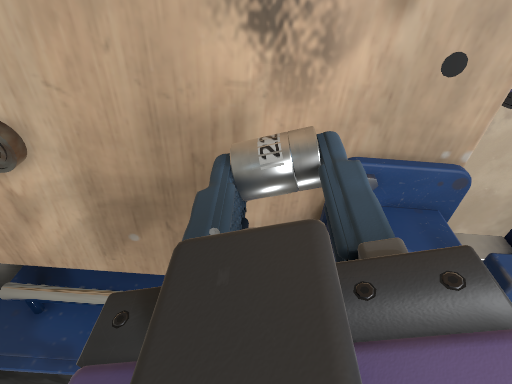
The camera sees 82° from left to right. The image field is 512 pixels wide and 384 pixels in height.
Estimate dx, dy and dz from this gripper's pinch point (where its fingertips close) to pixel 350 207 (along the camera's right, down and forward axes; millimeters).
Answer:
(19, 20, -59)

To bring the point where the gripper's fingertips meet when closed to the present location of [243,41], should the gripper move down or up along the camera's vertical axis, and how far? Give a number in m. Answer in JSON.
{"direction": "up", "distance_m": 0.098}

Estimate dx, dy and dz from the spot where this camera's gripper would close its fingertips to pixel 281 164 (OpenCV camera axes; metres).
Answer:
(-0.001, 0.002, -0.022)

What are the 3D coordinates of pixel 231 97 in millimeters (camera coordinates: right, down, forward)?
(-21, -80, 247)

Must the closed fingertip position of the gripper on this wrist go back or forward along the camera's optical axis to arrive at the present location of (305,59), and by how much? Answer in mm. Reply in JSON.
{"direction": "forward", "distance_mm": 69}

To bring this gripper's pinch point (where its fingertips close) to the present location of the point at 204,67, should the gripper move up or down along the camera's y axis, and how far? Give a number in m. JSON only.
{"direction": "up", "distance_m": 0.084}

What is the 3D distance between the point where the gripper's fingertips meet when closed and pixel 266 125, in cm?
11.4

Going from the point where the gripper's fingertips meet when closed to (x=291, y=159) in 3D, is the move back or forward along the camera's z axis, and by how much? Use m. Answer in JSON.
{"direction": "back", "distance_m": 0.023}

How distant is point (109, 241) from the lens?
36.8 centimetres

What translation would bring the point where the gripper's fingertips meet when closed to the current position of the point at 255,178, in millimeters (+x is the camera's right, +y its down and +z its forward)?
(-13, 8, -19)

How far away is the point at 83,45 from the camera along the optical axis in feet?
0.742

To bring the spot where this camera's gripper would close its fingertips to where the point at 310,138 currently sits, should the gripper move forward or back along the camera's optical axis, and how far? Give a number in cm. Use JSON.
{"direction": "back", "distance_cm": 2.3}

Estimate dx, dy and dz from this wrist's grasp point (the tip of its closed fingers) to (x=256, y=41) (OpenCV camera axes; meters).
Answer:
(-0.012, -0.098, 0.063)

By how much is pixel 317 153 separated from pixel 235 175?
3.9cm

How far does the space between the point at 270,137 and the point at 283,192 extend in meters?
0.028

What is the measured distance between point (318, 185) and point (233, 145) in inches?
1.82

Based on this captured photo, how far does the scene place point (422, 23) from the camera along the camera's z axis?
0.208 metres

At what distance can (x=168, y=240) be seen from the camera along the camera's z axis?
1.188 feet

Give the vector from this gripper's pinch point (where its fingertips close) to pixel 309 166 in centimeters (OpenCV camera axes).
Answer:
(1.2, 0.3, -2.4)

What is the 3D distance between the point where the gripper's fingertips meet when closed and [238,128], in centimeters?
11.9
